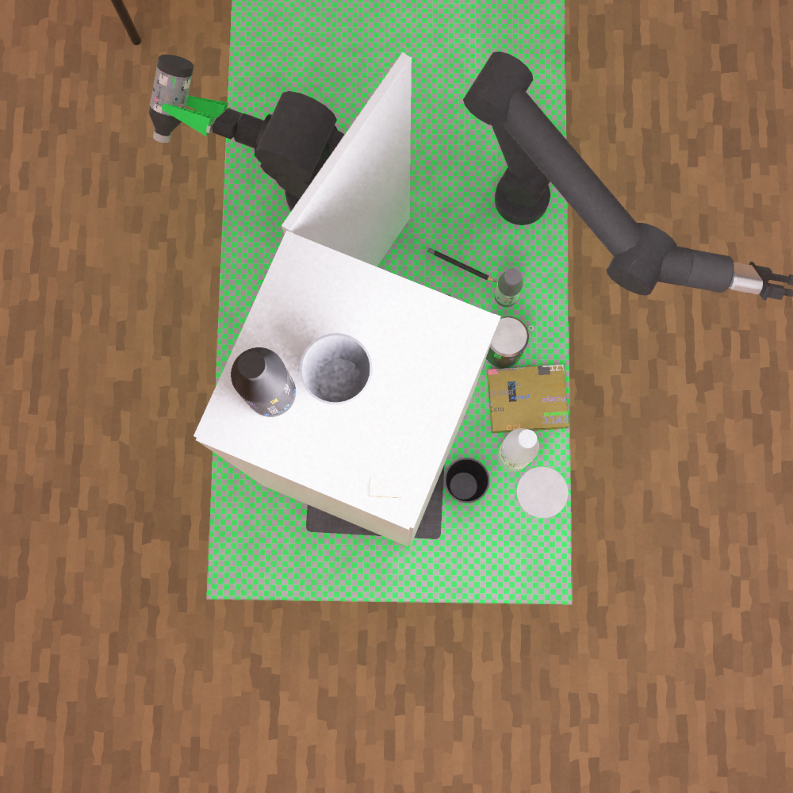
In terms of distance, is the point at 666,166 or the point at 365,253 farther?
the point at 666,166

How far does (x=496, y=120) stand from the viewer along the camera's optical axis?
1.719 metres

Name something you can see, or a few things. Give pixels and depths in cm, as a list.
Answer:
- cup (466, 480): 199.2 cm
- box (527, 398): 199.2 cm

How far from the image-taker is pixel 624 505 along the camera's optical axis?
2.826 metres

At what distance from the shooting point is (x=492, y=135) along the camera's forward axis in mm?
2106

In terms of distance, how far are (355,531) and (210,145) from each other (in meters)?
1.447

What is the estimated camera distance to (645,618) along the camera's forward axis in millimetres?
2778

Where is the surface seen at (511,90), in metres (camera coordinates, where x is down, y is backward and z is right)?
(-0.471, -1.685, 0.176)

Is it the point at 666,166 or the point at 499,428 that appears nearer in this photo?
the point at 499,428

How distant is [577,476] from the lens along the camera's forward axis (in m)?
2.839

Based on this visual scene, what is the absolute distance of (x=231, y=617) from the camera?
9.141ft

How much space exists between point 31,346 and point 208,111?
47.28 inches

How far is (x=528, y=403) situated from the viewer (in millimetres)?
1990

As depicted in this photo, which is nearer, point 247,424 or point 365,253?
point 247,424

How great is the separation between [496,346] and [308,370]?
670 millimetres

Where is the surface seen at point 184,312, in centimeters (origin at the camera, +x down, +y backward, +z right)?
(-22.5, -292.1, -56.6)

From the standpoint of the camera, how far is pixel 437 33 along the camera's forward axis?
2.142 m

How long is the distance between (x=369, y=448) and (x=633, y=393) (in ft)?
5.449
